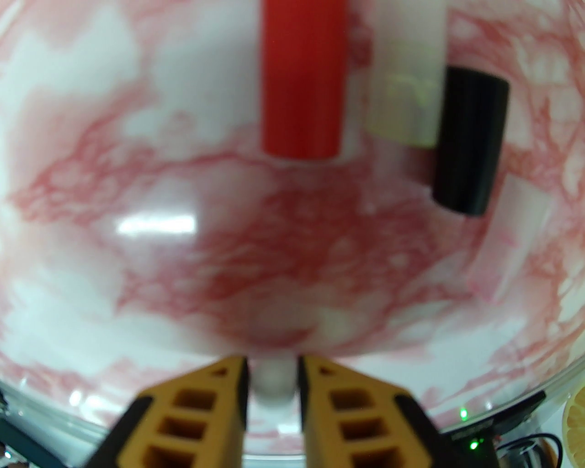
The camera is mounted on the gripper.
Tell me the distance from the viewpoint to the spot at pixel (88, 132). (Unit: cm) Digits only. 6.3
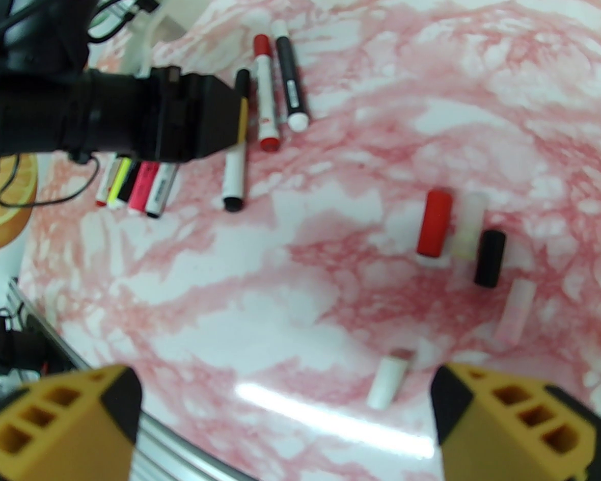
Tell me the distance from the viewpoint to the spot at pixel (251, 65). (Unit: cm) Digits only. 30.9
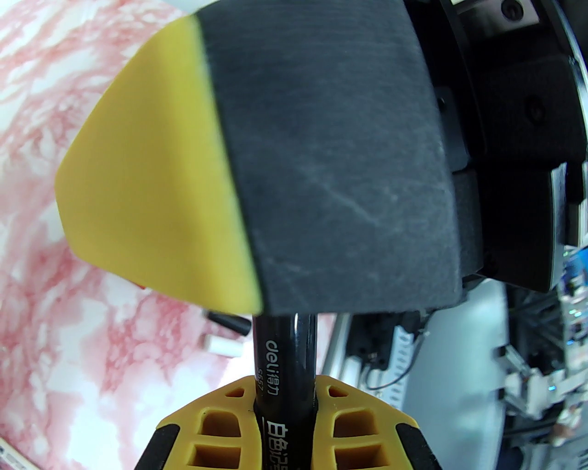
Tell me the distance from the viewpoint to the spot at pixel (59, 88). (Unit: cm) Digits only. 23.6
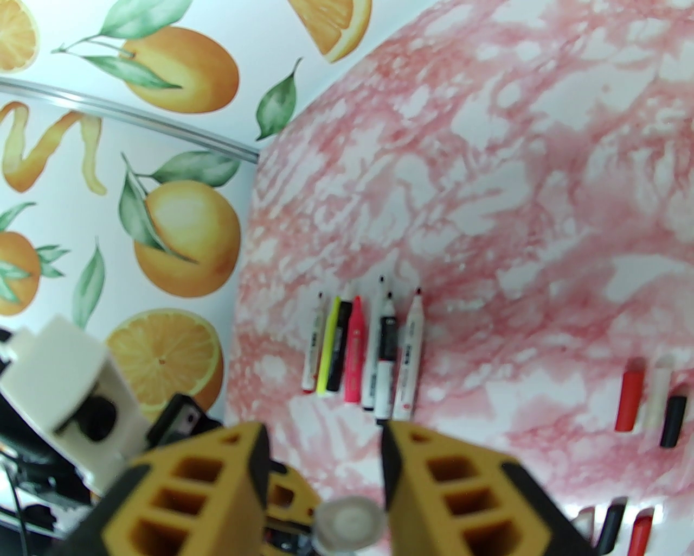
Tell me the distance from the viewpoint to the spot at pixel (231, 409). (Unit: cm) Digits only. 65.7
